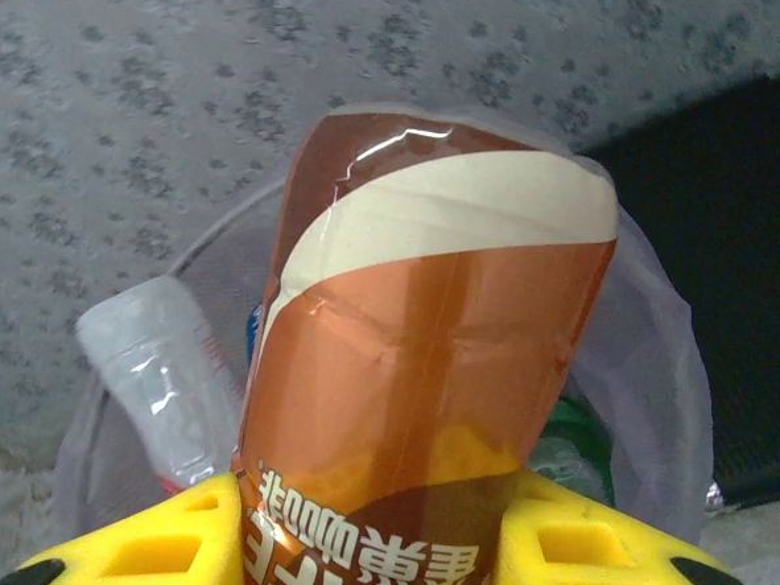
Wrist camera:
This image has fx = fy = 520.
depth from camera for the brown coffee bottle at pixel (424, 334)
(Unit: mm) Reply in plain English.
The depth of the brown coffee bottle at pixel (424, 334) is 63 mm.
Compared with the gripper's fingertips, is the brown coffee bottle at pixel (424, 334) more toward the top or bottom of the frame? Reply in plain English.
The brown coffee bottle at pixel (424, 334) is closer to the top edge than the gripper's fingertips.
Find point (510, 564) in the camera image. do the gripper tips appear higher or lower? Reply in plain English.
The gripper tips are higher in the camera image.
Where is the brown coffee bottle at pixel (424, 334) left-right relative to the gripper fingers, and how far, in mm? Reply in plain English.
The lateral offset of the brown coffee bottle at pixel (424, 334) from the gripper fingertips is 7 mm right.
